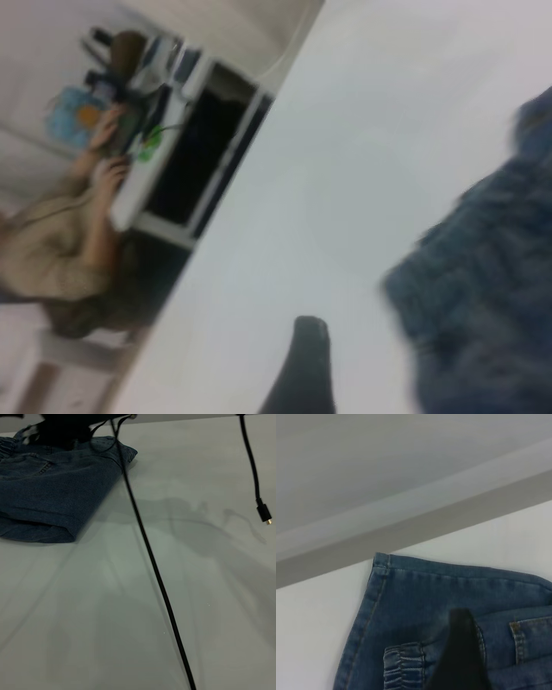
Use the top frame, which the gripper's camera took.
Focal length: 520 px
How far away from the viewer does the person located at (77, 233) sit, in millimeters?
1763 mm
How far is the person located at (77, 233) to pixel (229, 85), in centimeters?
70.9 cm
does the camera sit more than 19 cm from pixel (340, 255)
yes
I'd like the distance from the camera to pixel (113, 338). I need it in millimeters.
2823 mm
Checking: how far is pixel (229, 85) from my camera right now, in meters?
1.606 m
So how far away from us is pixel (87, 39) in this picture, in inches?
96.7 in
